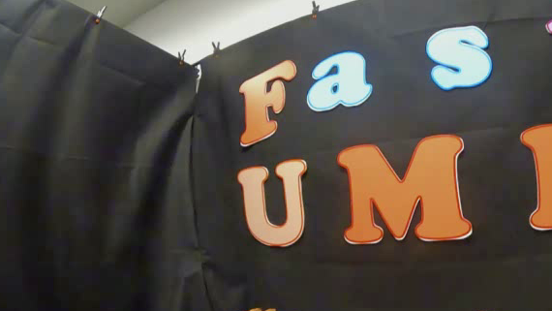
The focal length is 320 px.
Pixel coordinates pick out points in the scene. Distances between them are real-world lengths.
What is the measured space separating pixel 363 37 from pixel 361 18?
0.326 feet

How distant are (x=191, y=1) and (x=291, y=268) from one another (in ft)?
6.47

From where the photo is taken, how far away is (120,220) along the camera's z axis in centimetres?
100.2

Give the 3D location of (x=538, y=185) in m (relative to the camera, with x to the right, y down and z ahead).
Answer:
(0.586, 0.066, 0.535)

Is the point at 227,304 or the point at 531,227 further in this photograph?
the point at 227,304

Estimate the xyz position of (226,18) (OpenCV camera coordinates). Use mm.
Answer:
(-321, -807, 1525)

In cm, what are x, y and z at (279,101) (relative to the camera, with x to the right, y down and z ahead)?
(0.4, -20.8, 106.7)

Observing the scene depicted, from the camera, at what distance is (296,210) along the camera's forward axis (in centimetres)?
92.2

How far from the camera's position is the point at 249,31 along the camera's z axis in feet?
4.50

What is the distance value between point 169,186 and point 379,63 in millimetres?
894

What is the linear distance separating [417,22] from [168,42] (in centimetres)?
154.3

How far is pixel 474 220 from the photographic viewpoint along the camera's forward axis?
2.012ft

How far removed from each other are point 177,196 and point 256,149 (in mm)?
389

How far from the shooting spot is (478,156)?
64.0cm

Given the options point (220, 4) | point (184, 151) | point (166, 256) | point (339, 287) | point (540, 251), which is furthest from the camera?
point (220, 4)

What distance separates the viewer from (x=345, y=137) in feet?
2.88

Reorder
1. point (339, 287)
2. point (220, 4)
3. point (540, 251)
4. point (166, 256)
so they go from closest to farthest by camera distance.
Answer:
point (540, 251) < point (339, 287) < point (166, 256) < point (220, 4)

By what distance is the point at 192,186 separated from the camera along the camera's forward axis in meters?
1.24

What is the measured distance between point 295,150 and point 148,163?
586mm

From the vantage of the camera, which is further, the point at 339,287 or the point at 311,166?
the point at 311,166

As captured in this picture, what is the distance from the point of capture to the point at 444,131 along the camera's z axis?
2.325ft

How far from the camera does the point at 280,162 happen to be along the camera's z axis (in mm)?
1002
